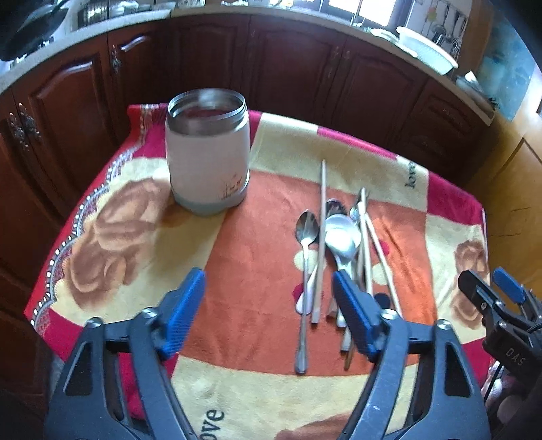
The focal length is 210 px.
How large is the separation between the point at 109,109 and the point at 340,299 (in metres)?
0.918

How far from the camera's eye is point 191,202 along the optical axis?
24.1cm

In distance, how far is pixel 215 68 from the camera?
0.783 meters

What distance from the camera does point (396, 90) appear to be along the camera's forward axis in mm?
680

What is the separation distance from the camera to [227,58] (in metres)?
0.731

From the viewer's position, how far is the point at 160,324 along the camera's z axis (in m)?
0.065

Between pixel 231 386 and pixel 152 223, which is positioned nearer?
pixel 231 386

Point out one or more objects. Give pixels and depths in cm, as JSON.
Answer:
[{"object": "open steel-rimmed white jar", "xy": [207, 152], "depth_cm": 18.9}]

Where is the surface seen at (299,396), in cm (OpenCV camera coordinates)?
(3.1, 17.7, 15.4)

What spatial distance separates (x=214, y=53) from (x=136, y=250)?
0.960 m

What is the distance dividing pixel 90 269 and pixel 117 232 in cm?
6.2

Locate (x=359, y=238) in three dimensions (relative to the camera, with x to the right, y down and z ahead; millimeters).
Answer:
(120, 22, 257)

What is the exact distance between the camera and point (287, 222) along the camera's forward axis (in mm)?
272

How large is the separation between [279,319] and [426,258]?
26.9 centimetres

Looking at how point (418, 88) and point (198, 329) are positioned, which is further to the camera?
point (418, 88)

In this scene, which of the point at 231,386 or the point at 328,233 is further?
the point at 328,233

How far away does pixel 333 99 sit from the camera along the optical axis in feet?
2.701

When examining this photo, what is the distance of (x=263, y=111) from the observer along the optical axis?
958 mm
